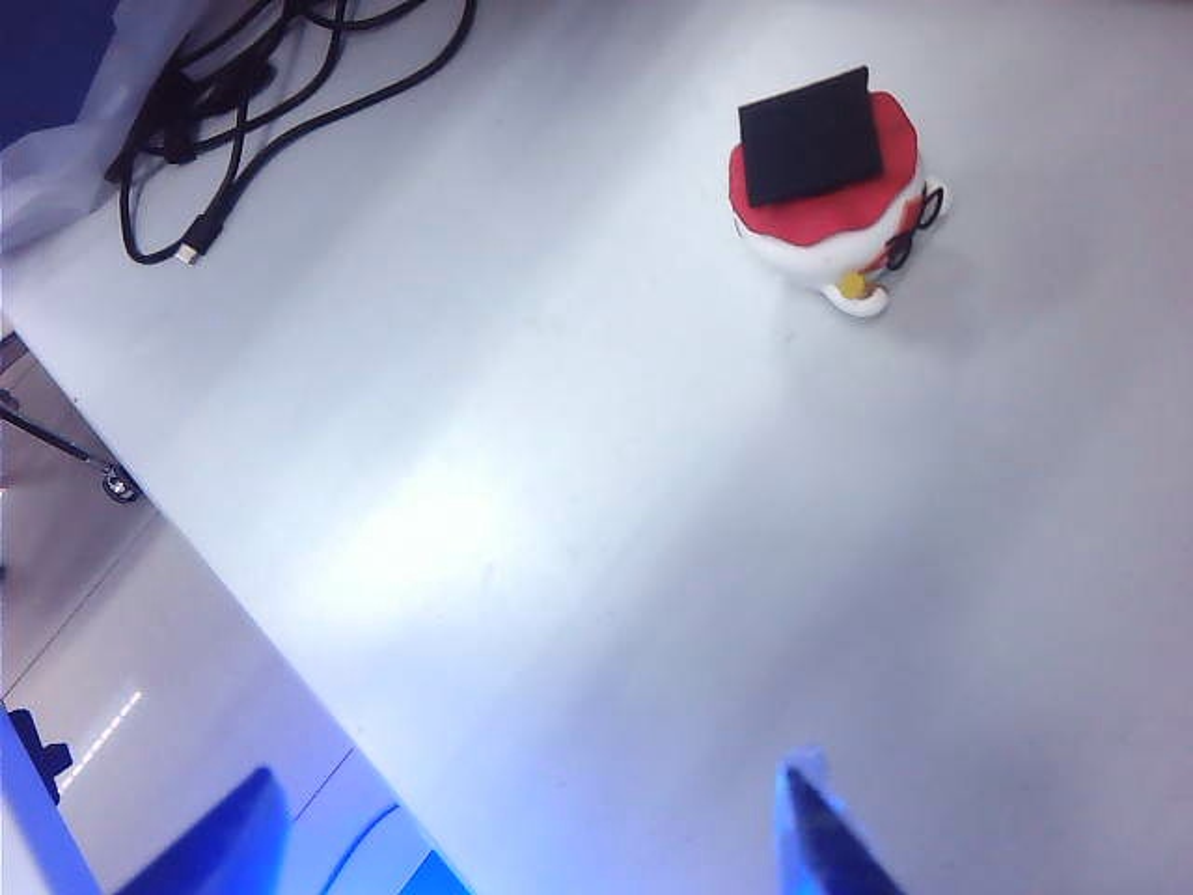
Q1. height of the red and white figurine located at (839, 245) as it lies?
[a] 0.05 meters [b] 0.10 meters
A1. a

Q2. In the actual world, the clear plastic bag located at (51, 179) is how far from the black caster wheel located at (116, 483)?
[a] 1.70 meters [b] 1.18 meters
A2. b

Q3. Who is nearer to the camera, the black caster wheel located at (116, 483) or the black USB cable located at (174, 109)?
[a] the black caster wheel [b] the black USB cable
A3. b

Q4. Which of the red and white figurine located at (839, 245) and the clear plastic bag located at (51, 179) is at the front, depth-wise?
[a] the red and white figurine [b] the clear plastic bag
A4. a

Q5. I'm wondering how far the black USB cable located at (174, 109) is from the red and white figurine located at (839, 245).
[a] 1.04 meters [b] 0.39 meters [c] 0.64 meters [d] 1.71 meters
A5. b

